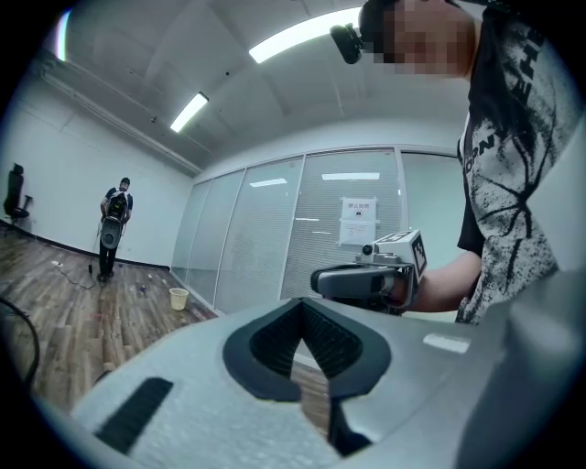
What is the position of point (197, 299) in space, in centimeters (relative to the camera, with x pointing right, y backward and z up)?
(-168.8, -190.0, -111.9)

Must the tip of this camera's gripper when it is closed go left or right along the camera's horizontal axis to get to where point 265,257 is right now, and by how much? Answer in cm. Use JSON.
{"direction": "left", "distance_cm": 39.0}

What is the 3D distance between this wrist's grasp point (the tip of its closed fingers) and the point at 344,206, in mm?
1334

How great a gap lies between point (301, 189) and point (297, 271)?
92.8cm

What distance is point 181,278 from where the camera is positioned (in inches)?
93.13

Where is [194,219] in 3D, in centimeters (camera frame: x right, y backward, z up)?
(-223.3, -259.0, 30.1)

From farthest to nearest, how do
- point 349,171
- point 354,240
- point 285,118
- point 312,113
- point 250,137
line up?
point 250,137
point 285,118
point 312,113
point 349,171
point 354,240

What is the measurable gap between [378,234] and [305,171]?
3.614 ft

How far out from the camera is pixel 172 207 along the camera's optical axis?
279.2 centimetres

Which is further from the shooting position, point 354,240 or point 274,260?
point 274,260

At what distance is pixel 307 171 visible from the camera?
161.2 cm

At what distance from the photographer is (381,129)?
4.338ft

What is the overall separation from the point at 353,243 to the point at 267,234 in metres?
0.963

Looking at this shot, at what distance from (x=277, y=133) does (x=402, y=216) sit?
2.246 m

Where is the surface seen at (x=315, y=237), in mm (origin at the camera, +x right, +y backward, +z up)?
(172, -1374, -44)

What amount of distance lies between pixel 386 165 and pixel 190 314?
297.7 cm

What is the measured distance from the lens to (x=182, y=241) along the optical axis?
2660mm

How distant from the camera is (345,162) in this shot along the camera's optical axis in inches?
56.48

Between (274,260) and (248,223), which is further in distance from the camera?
(248,223)

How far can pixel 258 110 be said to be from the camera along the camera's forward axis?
2.143 metres

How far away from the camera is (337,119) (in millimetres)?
1627

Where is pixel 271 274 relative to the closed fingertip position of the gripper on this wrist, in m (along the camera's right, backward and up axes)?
(-0.301, -1.372, -0.399)

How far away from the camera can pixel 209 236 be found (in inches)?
85.25

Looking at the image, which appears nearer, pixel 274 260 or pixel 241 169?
pixel 274 260

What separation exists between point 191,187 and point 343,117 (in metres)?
3.875

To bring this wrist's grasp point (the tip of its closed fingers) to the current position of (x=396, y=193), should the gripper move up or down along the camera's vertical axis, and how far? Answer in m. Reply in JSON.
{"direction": "up", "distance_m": 0.431}

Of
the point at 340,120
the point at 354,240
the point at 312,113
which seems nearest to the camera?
the point at 354,240
